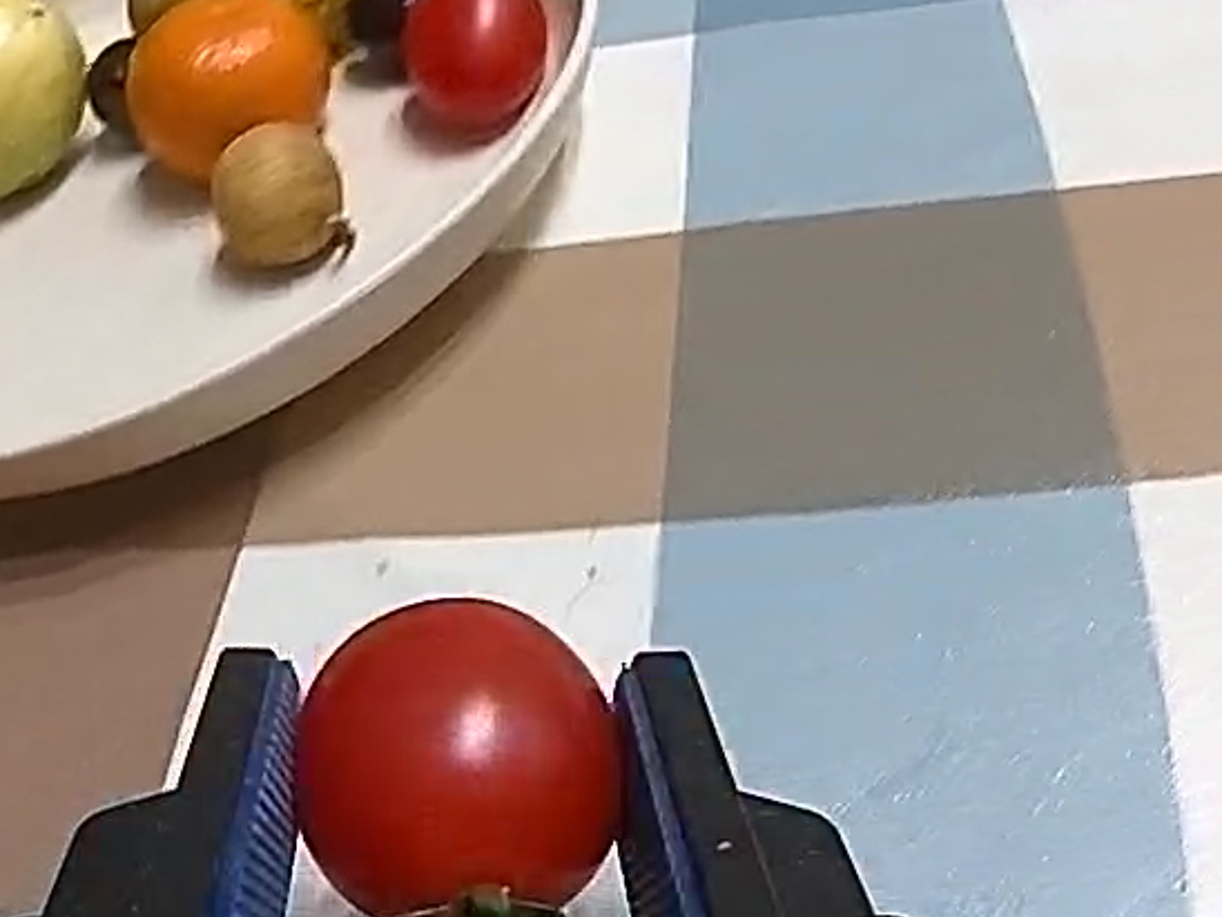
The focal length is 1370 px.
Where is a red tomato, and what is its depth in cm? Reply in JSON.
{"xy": [458, 759], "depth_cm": 11.1}
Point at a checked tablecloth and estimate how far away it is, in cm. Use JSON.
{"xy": [1165, 208], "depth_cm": 20.2}
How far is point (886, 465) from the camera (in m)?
0.185
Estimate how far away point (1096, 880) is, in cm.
13.3
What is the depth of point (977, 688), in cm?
15.5
